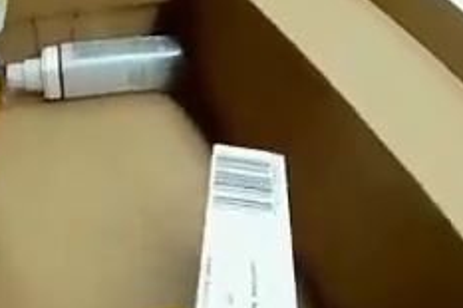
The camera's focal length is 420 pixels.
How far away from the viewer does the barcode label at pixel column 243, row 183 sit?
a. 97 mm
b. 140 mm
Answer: b
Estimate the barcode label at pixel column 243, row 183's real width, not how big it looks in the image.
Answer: 21 mm
